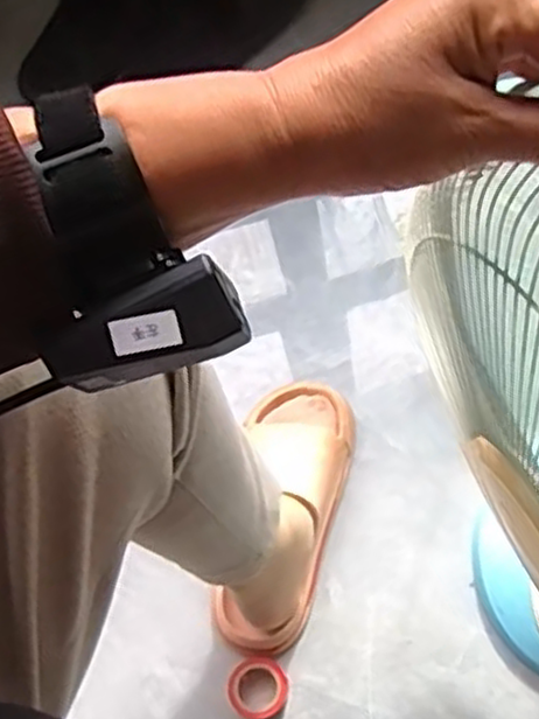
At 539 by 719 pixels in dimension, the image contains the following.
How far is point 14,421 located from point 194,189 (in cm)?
14.9

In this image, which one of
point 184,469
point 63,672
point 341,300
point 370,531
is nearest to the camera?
point 63,672

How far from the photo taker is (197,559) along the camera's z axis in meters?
0.604

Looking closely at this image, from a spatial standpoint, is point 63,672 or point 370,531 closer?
point 63,672

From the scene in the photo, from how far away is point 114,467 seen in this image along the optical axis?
0.420 meters

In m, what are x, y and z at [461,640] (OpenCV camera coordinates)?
(0.184, 0.270, 0.750)

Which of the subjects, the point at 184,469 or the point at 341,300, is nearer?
the point at 184,469

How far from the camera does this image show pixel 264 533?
2.082 ft

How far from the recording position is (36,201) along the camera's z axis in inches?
11.08

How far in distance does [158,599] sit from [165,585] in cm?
1.5

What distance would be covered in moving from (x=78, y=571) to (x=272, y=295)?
0.537 meters

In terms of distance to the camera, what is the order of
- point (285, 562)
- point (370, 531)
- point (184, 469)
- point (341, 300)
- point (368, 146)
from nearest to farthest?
point (368, 146) < point (184, 469) < point (285, 562) < point (370, 531) < point (341, 300)

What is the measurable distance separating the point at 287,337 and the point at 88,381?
0.587 metres

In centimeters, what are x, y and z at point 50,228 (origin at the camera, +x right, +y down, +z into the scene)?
(-7.0, -4.1, 28.7)

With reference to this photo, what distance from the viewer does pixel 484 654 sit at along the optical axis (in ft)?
2.458

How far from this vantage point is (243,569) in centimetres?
64.1

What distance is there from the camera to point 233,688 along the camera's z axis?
0.748 meters

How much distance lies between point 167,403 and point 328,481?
0.367m

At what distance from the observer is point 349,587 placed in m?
0.788

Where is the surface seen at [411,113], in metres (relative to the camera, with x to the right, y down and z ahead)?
(0.048, -0.081, 0.283)

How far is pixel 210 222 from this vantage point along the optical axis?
0.314 metres

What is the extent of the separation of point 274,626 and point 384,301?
0.359 m

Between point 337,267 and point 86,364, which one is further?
point 337,267
